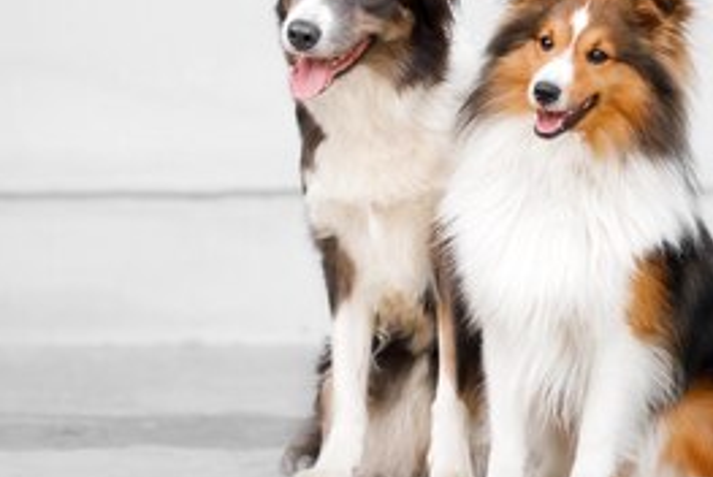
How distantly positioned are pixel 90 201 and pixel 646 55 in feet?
10.5

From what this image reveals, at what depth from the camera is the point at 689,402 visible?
3983mm

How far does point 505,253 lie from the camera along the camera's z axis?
12.9 ft

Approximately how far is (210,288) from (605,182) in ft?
9.96

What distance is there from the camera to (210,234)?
6.83 m

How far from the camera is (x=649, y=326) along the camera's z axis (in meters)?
3.92

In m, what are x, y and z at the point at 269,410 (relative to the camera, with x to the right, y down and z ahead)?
(-0.21, 0.42, 5.57)

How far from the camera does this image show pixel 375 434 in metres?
4.32

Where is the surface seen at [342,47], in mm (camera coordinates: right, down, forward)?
(-24, -339, 4040)

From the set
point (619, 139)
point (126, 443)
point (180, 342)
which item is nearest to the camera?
point (619, 139)

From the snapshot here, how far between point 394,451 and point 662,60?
0.92 m

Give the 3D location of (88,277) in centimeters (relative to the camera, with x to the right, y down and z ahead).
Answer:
(-80, 12, 685)

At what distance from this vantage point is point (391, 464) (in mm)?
4321

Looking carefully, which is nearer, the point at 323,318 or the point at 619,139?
the point at 619,139

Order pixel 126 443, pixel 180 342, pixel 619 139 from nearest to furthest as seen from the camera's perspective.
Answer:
pixel 619 139
pixel 126 443
pixel 180 342

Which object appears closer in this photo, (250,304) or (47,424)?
(47,424)

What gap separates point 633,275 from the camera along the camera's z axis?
391 centimetres

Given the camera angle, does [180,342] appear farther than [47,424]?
Yes

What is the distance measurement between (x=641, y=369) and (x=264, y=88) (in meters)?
3.14

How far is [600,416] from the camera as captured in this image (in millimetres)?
3912

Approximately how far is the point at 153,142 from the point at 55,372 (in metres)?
0.89

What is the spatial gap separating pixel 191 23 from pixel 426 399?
9.47 feet

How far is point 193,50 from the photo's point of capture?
6935 millimetres
